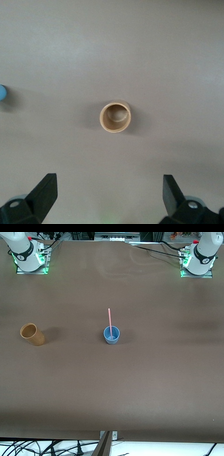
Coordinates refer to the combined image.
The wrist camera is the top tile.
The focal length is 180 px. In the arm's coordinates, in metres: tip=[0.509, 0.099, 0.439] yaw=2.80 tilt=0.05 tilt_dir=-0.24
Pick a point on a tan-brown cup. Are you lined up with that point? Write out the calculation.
Tan-brown cup: at (115, 117)
Spot straight below the gripper: (125, 114)
Gap right in the image ≈ -0.033 m
Gap up in the image ≈ -0.008 m
Image right, in the arm's axes = (cos(yaw), sin(yaw)) = (cos(2.80), sin(2.80)) = (-0.942, 0.335)
Image up, in the arm's axes = (-sin(yaw), cos(yaw)) = (-0.335, -0.942)
Move = gap right * image right + gap up * image up = -0.033 * (-0.942, 0.335) + (-0.008) * (-0.335, -0.942) = (0.034, -0.004) m
Goal = tip + move = (0.509, 0.099) + (0.034, -0.004) = (0.543, 0.095) m
Distance to move = sqrt(0.034^2 + (-0.004)^2) = 0.034 m
Lined up (within 0.02 m)? 0.034 >= 0.02, so no
